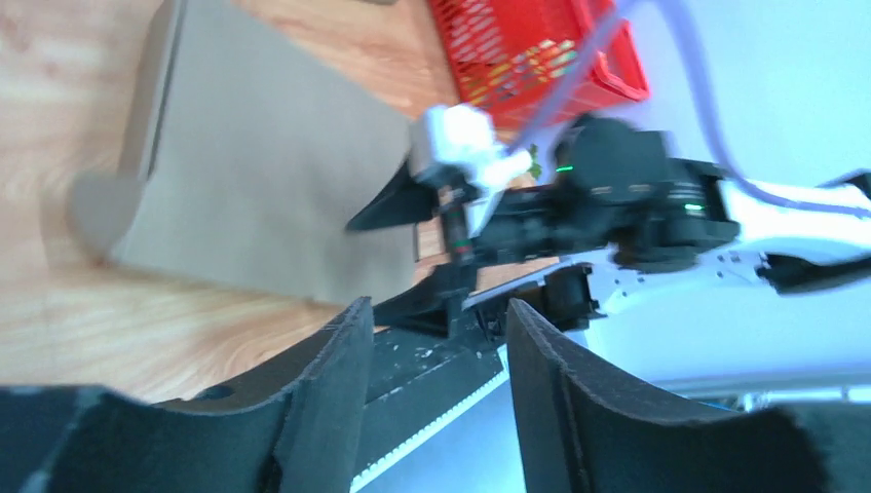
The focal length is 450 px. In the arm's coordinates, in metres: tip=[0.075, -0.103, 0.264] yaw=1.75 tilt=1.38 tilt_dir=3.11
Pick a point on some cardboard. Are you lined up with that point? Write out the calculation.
Cardboard: at (264, 144)
Spot straight below the gripper: (156, 370)
Offset right in the picture ≈ 0.024 m
Offset up in the picture ≈ 0.184 m
Picture right, in the arm's axes = (cos(yaw), sin(yaw)) = (cos(1.75), sin(1.75)) = (-0.178, 0.984)
Picture up, in the arm's axes = (-sin(yaw), cos(yaw)) = (-0.984, -0.178)
Move = offset right × picture right + offset up × picture up = 0.024 × (-0.178, 0.984) + 0.184 × (-0.984, -0.178) = (-0.185, -0.009) m
Goal = tip + move = (0.075, -0.103) + (-0.185, -0.009) = (-0.110, -0.112) m
Length of the move = √((-0.185)² + (-0.009)²) = 0.185 m
Lined up (within 0.02 m)? 0.185 ≥ 0.02, so no
